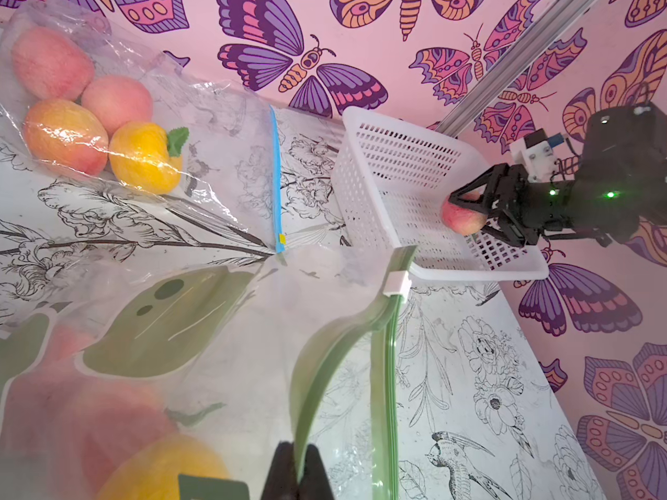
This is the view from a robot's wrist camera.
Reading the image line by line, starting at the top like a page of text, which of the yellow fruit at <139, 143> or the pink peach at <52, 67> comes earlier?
the pink peach
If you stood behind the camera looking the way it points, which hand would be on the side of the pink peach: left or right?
left
